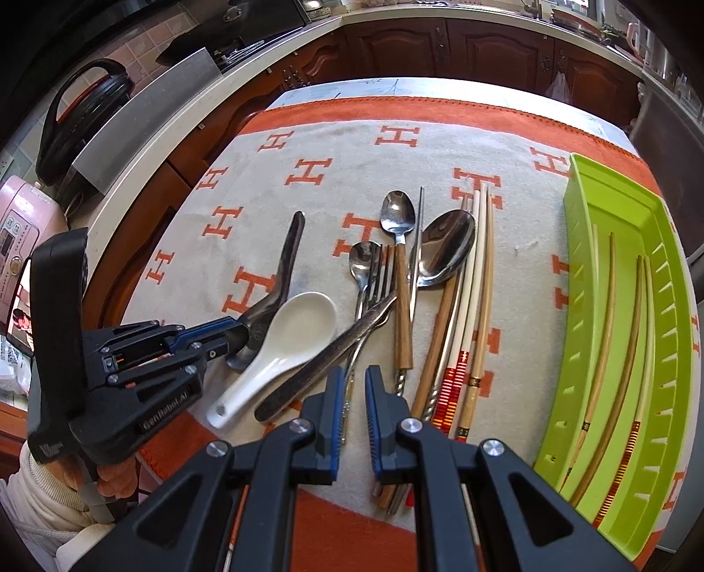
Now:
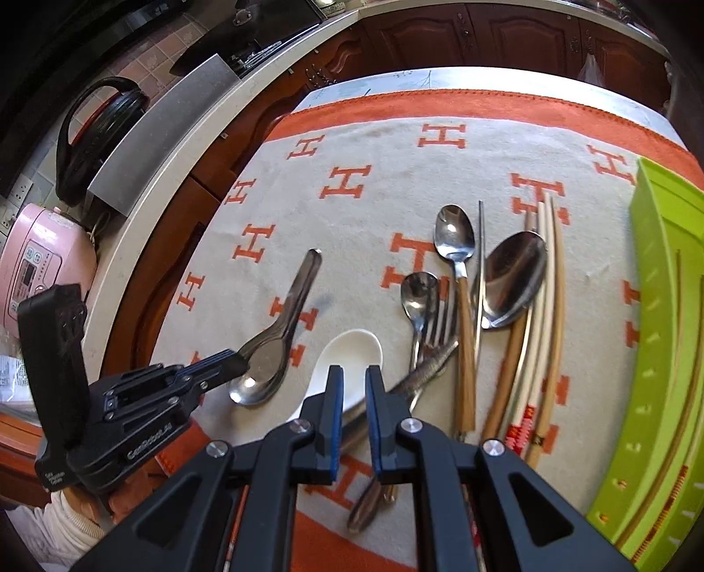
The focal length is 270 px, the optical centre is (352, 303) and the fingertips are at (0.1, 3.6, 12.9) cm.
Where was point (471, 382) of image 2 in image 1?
[408, 330]
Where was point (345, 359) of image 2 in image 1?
[299, 314]
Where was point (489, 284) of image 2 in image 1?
[424, 250]
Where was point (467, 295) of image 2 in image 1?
[405, 259]
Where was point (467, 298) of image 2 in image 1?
[404, 261]
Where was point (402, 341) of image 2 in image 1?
[349, 298]
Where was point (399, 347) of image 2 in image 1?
[346, 303]
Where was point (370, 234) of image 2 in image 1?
[326, 214]
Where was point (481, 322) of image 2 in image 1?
[417, 281]
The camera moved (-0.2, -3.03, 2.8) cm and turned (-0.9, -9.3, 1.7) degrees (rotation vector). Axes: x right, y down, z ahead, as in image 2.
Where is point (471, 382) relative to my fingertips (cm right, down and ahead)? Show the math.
Match in image 1: (408, 330)
Lens distortion: too large to triangulate
Depth ≈ 12.4 cm
Right of the camera ≈ 6.1 cm
Down from the camera ≈ 4.0 cm
From the fingertips = (right, down, depth) − fingertips = (6.1, 4.0, 12.4) − (0.1, 3.6, 12.9) = (6.0, 0.4, -0.5) cm
Between the fingers? no
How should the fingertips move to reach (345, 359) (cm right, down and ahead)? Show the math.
Match in image 1: (299, 314)
Lens distortion: small
With the camera's turn undone = (299, 314) rotated by (0.9, 9.3, -1.7) degrees = (344, 310)
Disparity in y = 310 − 359 = -49 px
Pixels from centre = 310 − 303 = 7 px
Depth = (focal length × move down − pixels from centre × move ahead) / disparity = (270 × (-3.03) − 7 × 2.8) / (-49) = (-818.1 − 19.6) / (-49) = -837.7 / (-49) = 17.1 cm
Right of the camera = (x − centre x) × depth / focal length = (345 − 352) × 17.1 / 270 = -0.4 cm
Down from the camera = (y − centre y) × depth / focal length = (359 − 303) × 17.1 / 270 = 3.5 cm
From the fingertips = (right, down, depth) − fingertips = (-0.4, 3.5, 17.1) − (0.1, 3.6, 12.9) = (-0.5, -0.1, 4.2) cm
Between the fingers? no
